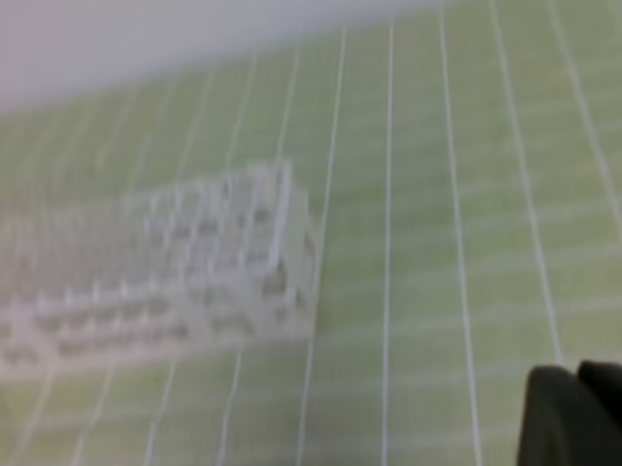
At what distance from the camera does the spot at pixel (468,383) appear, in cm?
About 40.8 cm

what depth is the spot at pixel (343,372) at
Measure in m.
About 0.440 m

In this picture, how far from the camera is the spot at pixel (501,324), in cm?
About 43.1 cm

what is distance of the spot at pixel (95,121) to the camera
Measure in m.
About 0.791 m

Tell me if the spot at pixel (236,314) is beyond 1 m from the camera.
No

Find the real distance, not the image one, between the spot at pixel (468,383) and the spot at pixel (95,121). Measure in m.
About 0.532 m

